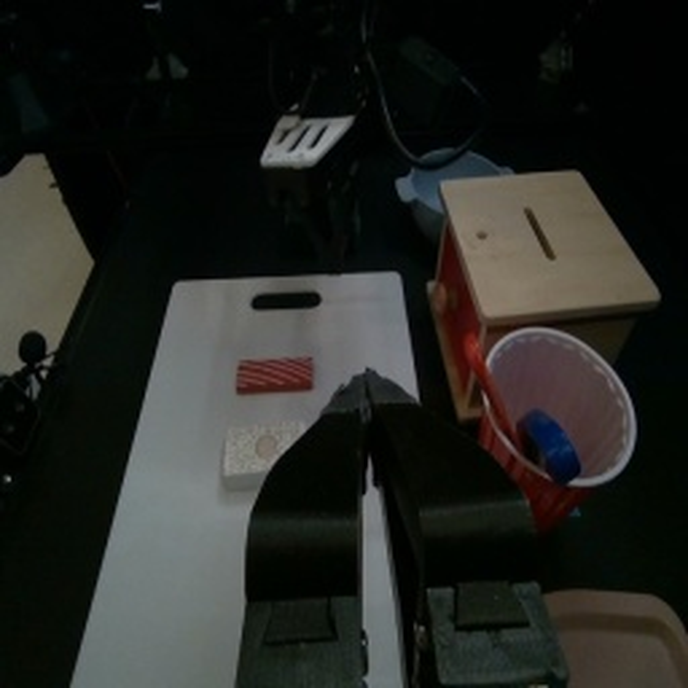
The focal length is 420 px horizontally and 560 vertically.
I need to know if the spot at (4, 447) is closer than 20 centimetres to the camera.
No.

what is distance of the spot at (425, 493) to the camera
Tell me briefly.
8.0 centimetres.

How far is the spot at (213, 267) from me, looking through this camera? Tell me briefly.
54.2 centimetres.

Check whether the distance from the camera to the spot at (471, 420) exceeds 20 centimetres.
Yes.

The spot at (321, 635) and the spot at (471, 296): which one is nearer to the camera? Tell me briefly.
I'd say the spot at (321, 635).

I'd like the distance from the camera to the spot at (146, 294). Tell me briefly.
Its depth is about 51.5 centimetres.

